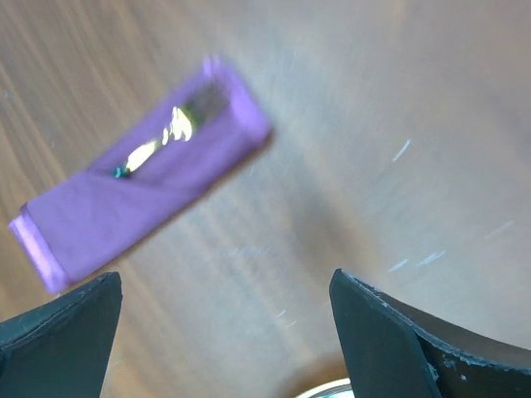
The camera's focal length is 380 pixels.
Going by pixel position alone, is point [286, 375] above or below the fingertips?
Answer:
Below
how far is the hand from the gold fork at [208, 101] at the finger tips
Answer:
Around 196 millimetres
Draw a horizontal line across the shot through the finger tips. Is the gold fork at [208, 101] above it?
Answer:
Yes
